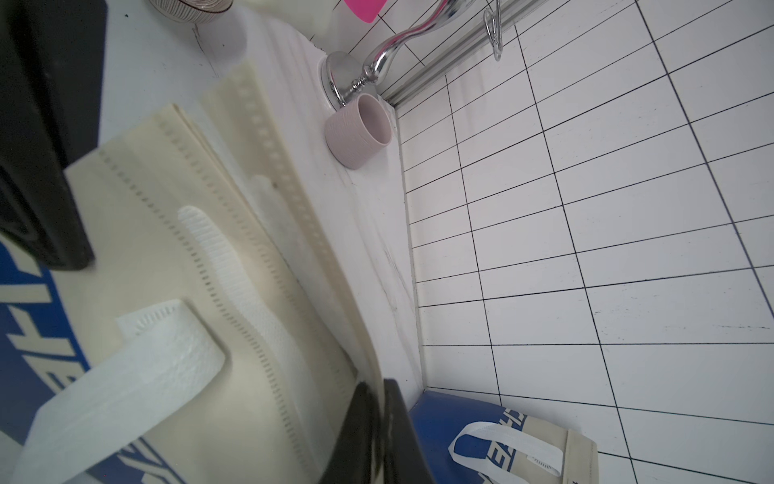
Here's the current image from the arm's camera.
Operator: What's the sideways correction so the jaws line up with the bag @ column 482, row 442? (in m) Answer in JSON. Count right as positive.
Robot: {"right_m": 0.145}
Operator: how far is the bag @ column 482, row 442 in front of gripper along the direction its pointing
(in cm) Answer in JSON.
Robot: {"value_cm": 15.6}
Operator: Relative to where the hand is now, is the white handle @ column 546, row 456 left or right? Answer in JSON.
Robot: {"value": "right"}
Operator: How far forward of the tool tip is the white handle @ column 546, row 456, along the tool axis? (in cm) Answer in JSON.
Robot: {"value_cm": 13.5}
